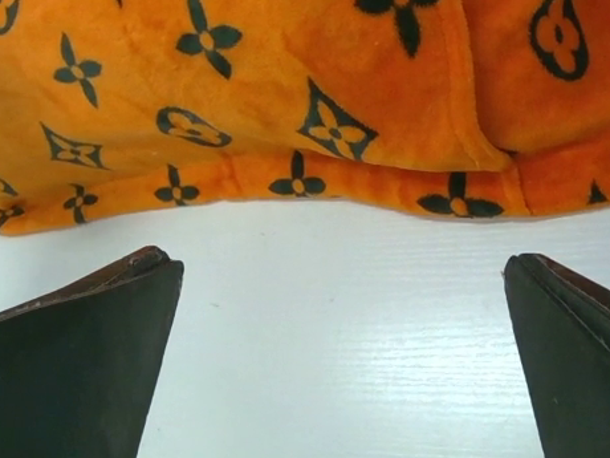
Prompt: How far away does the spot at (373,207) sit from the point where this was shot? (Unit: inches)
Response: It's 16.4 in away.

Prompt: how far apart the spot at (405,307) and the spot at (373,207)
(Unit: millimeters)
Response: ~79 mm

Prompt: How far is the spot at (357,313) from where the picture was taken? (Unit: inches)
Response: About 15.6 in.

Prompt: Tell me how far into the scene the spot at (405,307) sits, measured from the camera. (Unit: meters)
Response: Looks like 0.378 m.

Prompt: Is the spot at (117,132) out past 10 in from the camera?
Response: Yep

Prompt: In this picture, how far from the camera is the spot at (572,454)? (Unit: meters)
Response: It's 0.108 m away.

